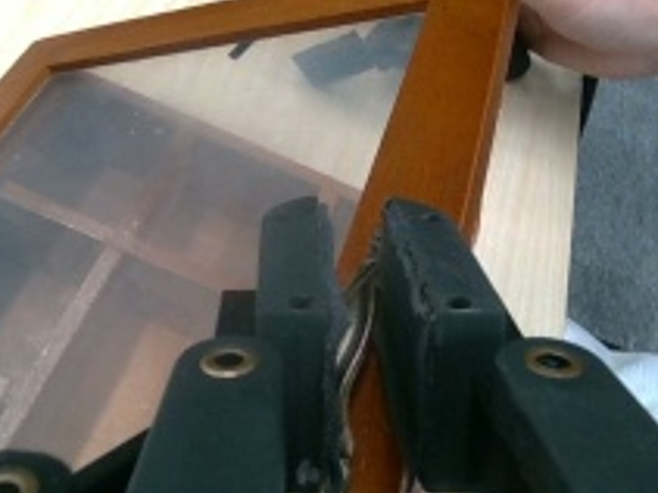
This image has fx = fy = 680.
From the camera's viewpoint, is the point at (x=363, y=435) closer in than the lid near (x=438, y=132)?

yes

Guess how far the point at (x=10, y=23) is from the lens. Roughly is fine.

346 mm

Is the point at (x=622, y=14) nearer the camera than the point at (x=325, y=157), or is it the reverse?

the point at (x=325, y=157)

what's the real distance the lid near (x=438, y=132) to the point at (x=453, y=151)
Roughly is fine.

12 mm

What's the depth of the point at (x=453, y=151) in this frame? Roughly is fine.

155 mm

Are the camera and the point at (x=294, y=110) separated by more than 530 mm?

no

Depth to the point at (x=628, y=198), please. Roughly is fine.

1491 mm

